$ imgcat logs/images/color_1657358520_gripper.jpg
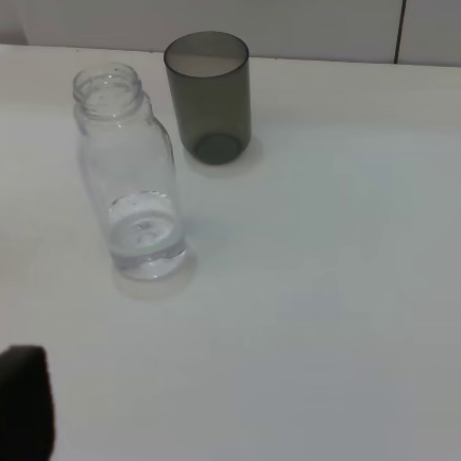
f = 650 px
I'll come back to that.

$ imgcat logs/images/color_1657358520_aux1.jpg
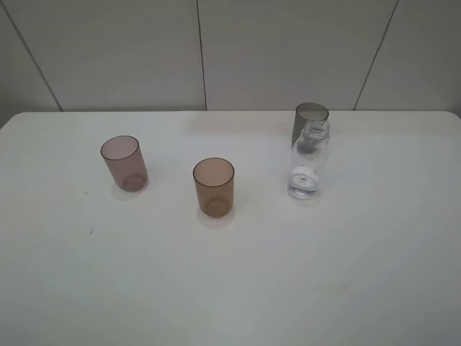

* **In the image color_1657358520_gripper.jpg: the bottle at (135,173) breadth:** 5.6 centimeters
